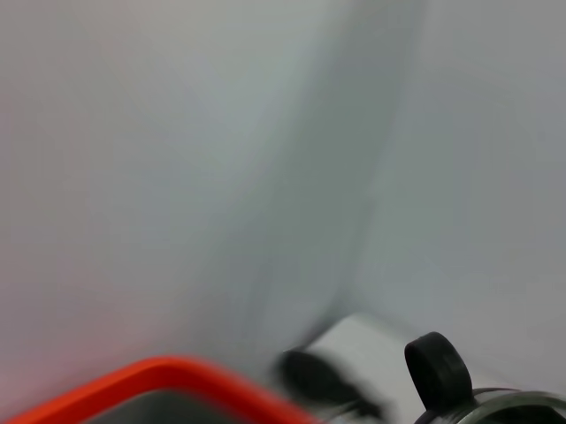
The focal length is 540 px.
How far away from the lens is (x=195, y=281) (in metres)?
0.445

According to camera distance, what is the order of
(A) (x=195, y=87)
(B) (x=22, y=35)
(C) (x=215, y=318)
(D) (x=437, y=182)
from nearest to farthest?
(B) (x=22, y=35)
(A) (x=195, y=87)
(C) (x=215, y=318)
(D) (x=437, y=182)

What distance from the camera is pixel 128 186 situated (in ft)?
1.087

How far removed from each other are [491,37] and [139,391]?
65.2 cm

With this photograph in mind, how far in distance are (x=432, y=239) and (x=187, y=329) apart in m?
0.496

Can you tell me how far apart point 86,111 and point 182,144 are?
8.9cm

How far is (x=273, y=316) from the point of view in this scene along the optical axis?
2.079ft

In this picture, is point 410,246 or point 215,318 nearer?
point 215,318

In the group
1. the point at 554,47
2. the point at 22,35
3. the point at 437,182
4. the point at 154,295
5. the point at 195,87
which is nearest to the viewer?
the point at 22,35

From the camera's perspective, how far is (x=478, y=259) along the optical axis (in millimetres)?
806

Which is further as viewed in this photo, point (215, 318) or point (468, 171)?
point (468, 171)

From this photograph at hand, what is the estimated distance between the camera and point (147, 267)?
0.380 metres

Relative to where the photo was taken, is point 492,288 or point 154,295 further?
point 492,288

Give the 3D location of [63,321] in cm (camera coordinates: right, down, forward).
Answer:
(-12.9, 6.4, 32.8)

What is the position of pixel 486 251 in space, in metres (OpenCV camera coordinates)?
(0.308, 0.053, 0.799)

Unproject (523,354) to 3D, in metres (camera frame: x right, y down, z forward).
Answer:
(0.359, 0.203, 0.793)

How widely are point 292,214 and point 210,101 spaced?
0.733 feet

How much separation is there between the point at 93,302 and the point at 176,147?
0.113m

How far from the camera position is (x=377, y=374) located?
75.1 cm

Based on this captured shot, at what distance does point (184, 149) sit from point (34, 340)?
0.149m

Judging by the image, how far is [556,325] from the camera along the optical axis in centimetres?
76.5

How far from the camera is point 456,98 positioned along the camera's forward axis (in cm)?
78.6

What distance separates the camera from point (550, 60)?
2.356ft
